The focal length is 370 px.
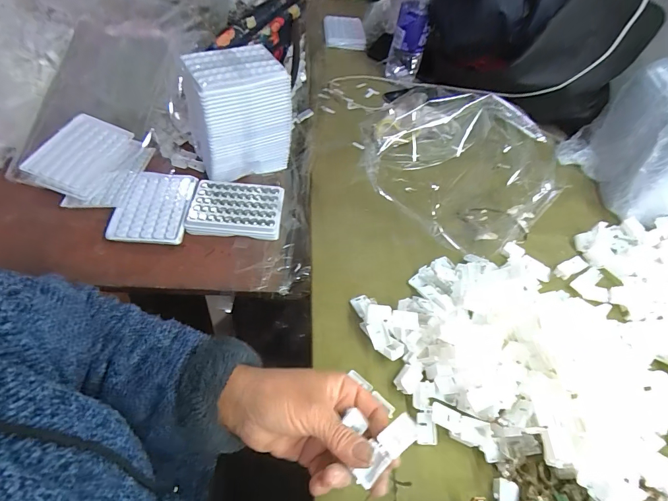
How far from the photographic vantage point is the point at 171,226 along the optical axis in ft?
1.671

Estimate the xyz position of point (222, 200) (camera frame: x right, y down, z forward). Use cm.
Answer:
(-16.2, -7.3, 53.6)

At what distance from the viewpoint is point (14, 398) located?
205 mm

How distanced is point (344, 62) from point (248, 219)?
524mm

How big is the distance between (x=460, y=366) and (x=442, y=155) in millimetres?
346

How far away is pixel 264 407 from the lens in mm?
277

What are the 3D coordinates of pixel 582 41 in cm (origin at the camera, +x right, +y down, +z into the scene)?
(38.8, -32.6, 57.7)

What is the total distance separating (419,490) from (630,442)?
0.186 metres

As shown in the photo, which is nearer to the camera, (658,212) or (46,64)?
(658,212)

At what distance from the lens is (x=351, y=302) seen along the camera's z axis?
43.1 centimetres

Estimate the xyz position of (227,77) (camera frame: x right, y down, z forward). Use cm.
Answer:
(-13.9, -22.7, 48.4)

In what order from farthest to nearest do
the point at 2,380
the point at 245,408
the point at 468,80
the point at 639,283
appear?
the point at 468,80
the point at 639,283
the point at 245,408
the point at 2,380

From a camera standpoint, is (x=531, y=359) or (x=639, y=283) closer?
(x=531, y=359)

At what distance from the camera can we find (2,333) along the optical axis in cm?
21.9

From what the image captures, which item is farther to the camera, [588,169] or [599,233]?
[588,169]

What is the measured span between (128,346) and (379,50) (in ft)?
2.516

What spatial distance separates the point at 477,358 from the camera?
35.9 cm

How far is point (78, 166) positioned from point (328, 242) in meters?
0.389

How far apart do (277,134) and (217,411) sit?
41.3 centimetres

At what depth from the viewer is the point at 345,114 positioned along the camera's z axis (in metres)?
0.679

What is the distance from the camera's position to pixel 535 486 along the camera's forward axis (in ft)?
1.052

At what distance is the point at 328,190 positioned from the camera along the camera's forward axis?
1.813ft

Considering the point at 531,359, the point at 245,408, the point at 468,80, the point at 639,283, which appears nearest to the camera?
the point at 245,408
